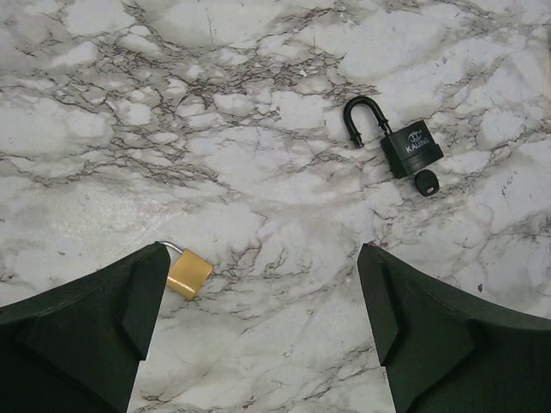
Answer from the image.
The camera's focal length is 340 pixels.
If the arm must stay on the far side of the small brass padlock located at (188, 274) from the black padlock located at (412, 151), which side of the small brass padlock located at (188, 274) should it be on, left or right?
left
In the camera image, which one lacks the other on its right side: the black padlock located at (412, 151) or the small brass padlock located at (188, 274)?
the black padlock
